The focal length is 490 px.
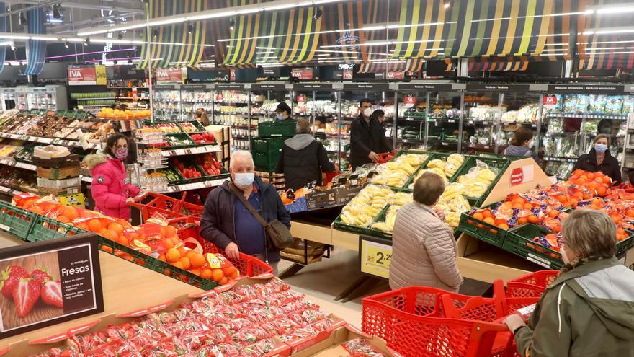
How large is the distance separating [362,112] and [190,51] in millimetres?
5204

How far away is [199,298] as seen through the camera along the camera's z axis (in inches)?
95.9

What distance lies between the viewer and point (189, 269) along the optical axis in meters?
2.73

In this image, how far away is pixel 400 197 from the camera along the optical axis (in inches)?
187

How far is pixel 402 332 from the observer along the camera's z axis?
2.46 m

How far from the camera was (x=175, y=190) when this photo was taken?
256 inches

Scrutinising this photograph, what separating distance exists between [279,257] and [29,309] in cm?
202

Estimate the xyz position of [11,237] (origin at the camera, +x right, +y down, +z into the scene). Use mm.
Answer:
(-1735, 336, 2814)

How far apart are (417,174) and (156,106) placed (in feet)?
42.7

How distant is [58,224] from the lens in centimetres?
244

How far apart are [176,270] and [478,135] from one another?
751cm

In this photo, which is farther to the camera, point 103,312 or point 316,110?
point 316,110

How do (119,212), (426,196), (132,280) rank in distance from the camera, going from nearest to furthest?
1. (132,280)
2. (426,196)
3. (119,212)

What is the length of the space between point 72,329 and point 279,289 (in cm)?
97

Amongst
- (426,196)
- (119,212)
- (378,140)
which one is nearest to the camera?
(426,196)

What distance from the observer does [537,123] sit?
810 cm

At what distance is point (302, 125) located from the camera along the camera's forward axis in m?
6.52

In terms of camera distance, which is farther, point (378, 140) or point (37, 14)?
point (37, 14)

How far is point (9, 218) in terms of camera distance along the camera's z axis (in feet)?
9.20

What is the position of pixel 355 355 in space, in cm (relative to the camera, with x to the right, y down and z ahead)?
(16, 73, 203)

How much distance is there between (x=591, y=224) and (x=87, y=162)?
15.4 ft

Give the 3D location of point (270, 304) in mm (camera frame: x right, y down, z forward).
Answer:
(-226, 614, 2412)

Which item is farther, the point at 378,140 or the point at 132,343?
the point at 378,140
